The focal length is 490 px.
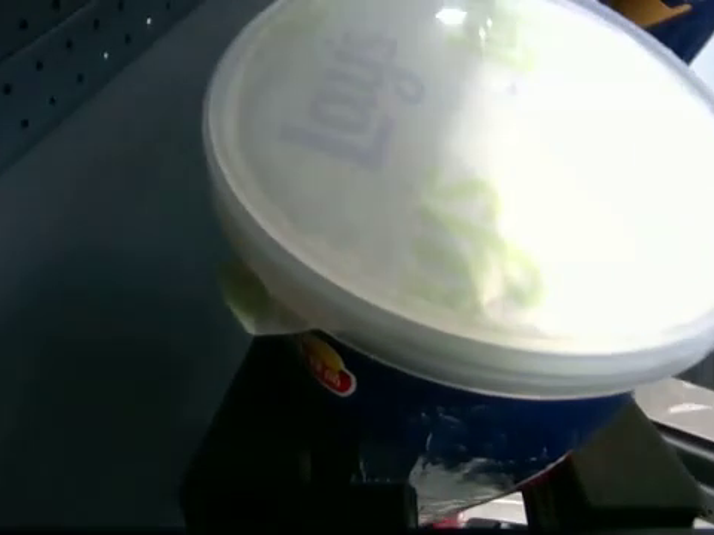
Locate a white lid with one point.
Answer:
[493,193]

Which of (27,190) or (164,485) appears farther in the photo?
(27,190)

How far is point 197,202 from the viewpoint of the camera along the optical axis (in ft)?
0.97

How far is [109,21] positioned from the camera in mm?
337

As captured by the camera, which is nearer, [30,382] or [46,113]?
[30,382]

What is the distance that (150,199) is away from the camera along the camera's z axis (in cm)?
29.4

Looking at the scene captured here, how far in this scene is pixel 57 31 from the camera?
0.30 metres

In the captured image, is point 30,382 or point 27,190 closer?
point 30,382

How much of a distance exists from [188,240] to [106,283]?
0.05 m

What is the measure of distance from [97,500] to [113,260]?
121 millimetres

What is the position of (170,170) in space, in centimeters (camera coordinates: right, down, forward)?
(-11.6, -6.0, 30.8)

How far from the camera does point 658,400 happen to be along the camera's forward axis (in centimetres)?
41.2

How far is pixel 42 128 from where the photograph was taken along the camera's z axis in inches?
12.17

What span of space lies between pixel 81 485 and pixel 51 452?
0.068 ft

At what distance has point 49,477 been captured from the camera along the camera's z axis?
0.21 metres

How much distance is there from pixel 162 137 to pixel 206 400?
0.18 meters

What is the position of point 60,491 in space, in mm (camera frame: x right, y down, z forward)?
(-124, 94, 206)

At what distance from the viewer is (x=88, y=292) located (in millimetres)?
257
